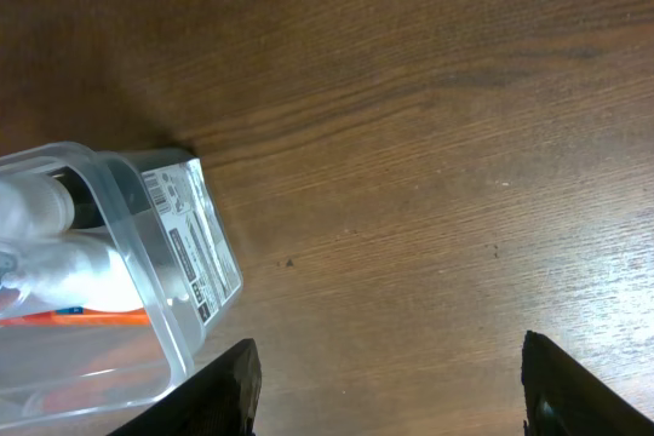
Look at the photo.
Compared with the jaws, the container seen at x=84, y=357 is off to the left.
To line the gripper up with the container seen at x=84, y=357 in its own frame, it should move 24.1 cm left and 16.8 cm down.
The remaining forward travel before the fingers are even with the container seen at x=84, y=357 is 17.0 cm.
